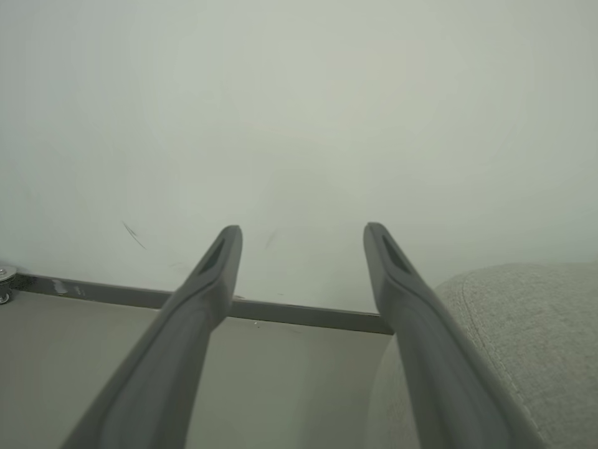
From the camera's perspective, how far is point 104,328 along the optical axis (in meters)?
0.584

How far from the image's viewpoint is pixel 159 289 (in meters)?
0.623

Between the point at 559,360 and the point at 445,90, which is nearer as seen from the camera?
the point at 559,360

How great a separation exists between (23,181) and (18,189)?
0.022m

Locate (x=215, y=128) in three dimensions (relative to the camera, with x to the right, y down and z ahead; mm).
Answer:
(-125, -143, 476)

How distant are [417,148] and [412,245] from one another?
0.518 ft

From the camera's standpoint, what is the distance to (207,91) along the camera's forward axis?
455 mm

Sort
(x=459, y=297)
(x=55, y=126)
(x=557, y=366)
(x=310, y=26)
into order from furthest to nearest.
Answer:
1. (x=55, y=126)
2. (x=310, y=26)
3. (x=459, y=297)
4. (x=557, y=366)

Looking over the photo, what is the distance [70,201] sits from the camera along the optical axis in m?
0.557

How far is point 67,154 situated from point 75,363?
36.2 cm

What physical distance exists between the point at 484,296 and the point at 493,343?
0.147 feet

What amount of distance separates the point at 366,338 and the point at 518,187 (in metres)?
0.360

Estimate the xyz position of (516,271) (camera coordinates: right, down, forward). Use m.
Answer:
(0.165, 0.036, 0.240)

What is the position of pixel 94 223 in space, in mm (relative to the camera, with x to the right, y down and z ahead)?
(-385, -3, 571)

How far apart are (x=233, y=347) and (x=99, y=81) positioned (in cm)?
48.7

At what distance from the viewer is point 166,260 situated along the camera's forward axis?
1.940 ft

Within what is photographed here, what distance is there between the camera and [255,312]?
2.027 ft

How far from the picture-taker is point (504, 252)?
0.510 m

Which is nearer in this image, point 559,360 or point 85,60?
point 559,360

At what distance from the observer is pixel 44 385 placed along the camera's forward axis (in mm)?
467

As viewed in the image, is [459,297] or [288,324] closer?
[459,297]

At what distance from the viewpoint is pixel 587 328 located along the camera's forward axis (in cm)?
16.8

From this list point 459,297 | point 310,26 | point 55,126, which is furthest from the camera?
point 55,126
